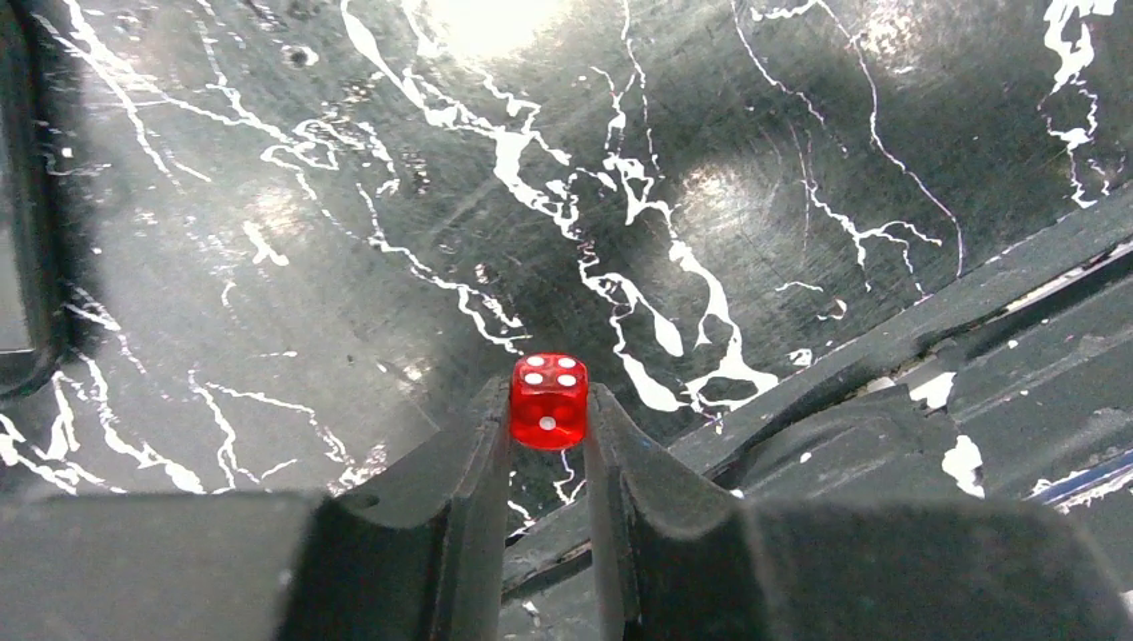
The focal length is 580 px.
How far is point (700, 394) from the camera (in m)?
0.188
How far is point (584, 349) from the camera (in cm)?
18.4
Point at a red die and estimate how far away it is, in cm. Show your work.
Location: (548, 377)
Edge pixels: (548, 354), (548, 449)
Size in the image = 449 - 354 = 95 px
Real size ≈ 2.3 cm
Distance from the camera = focal length · real size / size in the image = 580 · 2.3 / 95 = 14.0 cm
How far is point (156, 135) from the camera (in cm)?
16.4
